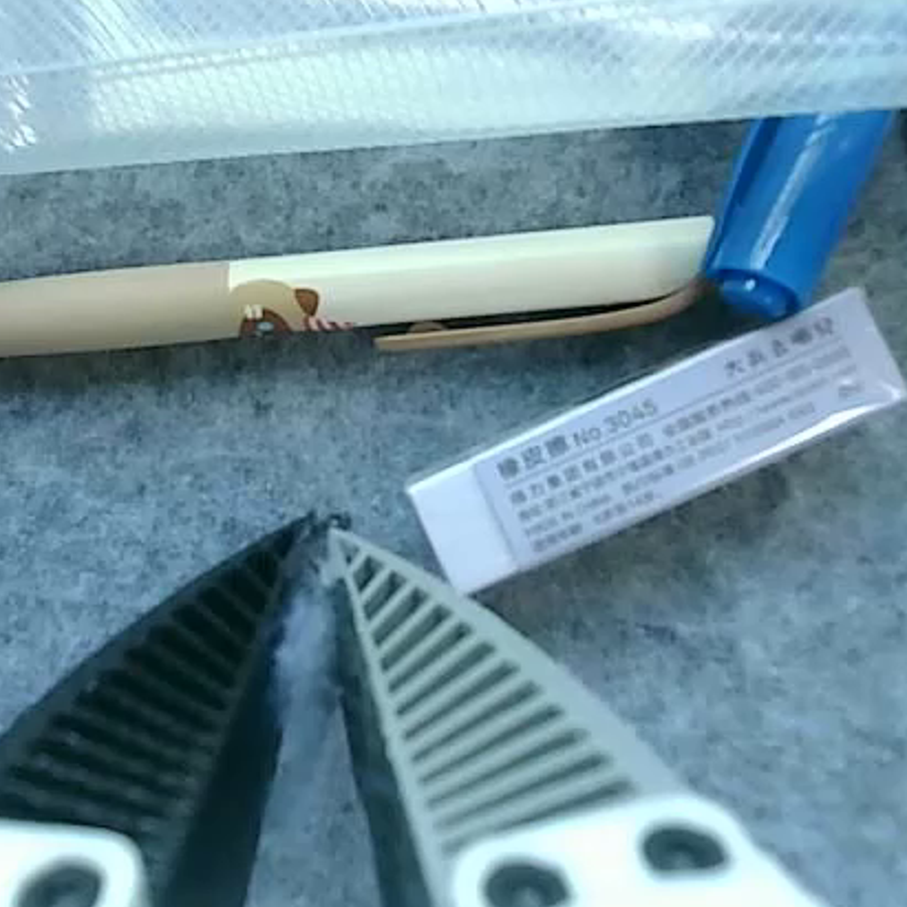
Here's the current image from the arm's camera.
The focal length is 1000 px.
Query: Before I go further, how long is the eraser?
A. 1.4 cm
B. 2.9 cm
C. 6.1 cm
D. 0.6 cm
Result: C. 6.1 cm
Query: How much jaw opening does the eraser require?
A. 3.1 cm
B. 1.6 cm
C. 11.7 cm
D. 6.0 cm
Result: B. 1.6 cm
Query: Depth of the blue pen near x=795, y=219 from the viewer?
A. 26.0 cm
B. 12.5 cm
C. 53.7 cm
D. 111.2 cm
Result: B. 12.5 cm
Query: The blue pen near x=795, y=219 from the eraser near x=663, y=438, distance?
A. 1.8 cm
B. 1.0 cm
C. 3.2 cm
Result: C. 3.2 cm
